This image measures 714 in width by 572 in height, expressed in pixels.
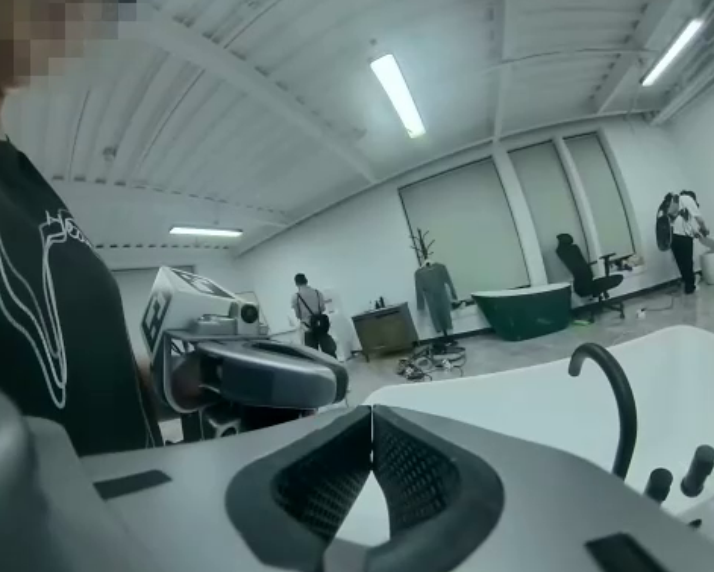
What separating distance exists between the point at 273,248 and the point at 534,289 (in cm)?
447.5

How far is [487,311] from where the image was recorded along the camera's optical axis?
101.75 inches

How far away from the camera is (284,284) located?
440.7cm

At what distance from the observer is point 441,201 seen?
3.18 metres

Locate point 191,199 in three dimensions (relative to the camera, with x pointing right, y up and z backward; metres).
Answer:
(-2.137, 1.116, -2.545)

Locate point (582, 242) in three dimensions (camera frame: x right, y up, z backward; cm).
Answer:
(317.8, 66.3, -235.2)

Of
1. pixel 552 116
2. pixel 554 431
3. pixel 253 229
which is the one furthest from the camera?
pixel 253 229

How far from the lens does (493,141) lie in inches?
104.59

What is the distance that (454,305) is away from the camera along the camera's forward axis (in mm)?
3188

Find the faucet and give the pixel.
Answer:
(628, 418)

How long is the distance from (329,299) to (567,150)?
4.34m

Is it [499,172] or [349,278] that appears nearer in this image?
[499,172]

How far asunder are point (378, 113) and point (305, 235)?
2497mm

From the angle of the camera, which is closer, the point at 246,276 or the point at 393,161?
the point at 393,161

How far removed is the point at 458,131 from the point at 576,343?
2955 millimetres

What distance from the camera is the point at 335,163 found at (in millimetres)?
2880

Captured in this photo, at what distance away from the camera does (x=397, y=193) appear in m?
3.38

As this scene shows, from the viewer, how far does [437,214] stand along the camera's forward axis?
3.22m
